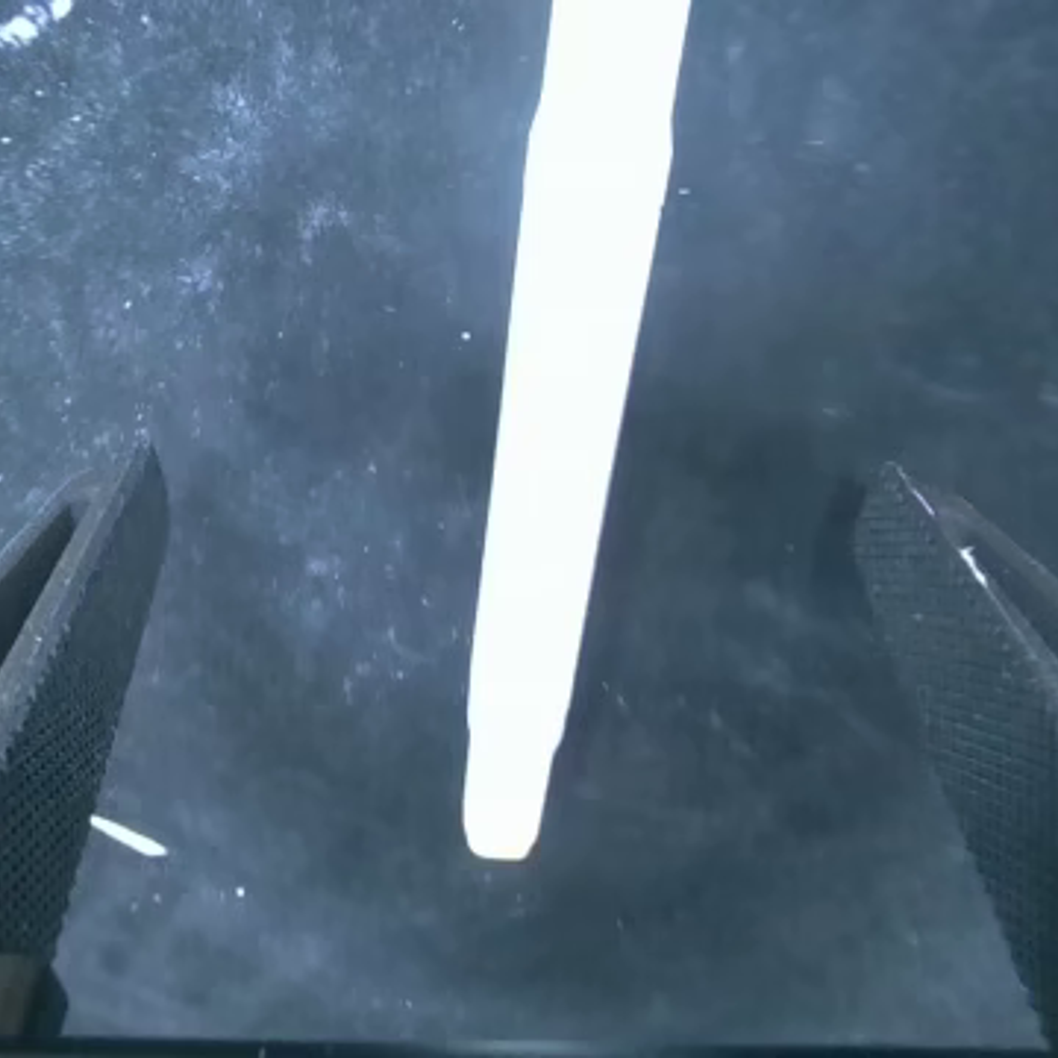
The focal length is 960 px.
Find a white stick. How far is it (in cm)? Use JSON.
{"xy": [612, 48], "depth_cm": 10.7}
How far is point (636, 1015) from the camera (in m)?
0.220
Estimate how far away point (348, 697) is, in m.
0.171
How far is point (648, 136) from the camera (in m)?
0.114
